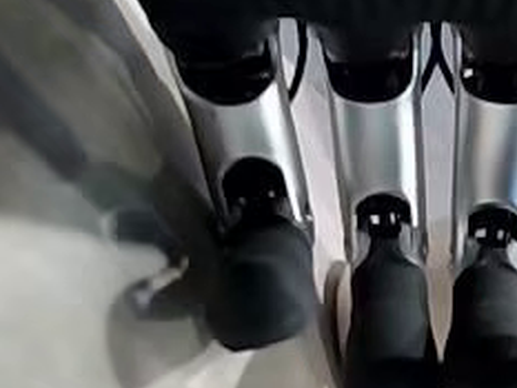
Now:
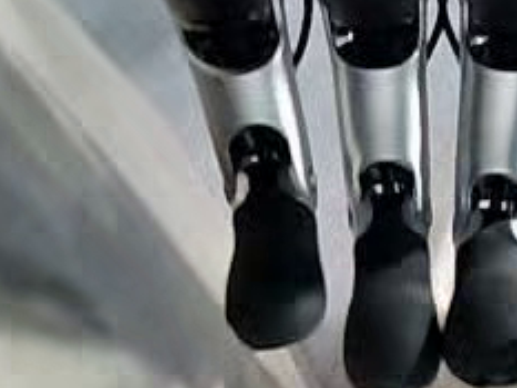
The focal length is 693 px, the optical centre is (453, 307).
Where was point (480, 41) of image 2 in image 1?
on the gripper
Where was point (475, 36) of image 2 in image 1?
on the gripper
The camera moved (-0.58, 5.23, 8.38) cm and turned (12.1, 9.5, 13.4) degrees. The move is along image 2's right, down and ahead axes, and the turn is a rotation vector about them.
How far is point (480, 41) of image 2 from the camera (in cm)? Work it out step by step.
Match in image 1: it moves with the camera, so can't triangulate
Depth by eye: about 11.7 cm
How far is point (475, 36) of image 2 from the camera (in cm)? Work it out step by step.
Match in image 1: it moves with the camera, so can't triangulate
Depth by eye: about 11.7 cm
